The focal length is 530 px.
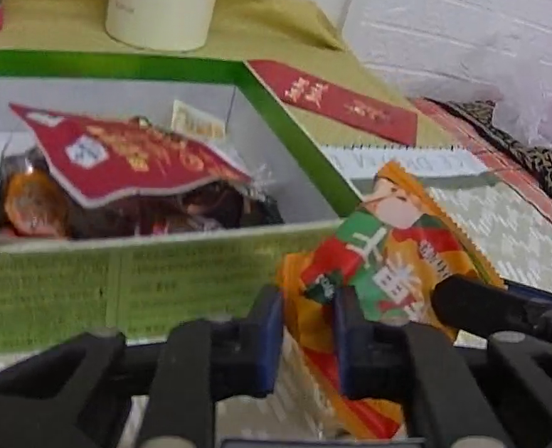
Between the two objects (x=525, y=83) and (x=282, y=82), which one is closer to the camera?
(x=282, y=82)

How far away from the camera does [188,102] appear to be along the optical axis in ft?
1.380

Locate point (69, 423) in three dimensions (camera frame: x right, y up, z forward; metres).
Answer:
(-0.029, -0.028, 0.067)

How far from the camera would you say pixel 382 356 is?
0.327ft

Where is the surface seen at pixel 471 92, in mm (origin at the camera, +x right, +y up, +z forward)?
(405, 271, 1025)

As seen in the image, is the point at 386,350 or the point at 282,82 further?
the point at 282,82

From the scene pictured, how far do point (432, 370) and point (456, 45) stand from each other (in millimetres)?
972

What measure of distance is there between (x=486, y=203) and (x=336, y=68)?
0.999 feet

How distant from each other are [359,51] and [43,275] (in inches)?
29.56

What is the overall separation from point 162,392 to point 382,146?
0.472 meters

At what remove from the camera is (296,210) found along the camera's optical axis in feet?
1.166

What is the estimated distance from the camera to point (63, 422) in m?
0.067

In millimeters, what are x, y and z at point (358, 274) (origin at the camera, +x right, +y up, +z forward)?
(27, -17, 174)

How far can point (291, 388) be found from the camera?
0.865 feet

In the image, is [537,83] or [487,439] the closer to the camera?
[487,439]

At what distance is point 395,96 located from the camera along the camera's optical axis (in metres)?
0.650

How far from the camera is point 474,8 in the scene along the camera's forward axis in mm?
887

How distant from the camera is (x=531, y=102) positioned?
0.837 metres

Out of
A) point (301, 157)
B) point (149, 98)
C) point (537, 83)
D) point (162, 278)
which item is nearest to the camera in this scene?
point (162, 278)

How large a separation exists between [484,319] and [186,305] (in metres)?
0.145

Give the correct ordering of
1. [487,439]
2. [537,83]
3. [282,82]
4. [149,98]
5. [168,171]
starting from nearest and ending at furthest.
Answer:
[487,439]
[168,171]
[149,98]
[282,82]
[537,83]

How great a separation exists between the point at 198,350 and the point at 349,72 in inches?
25.48

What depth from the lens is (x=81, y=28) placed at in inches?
22.98
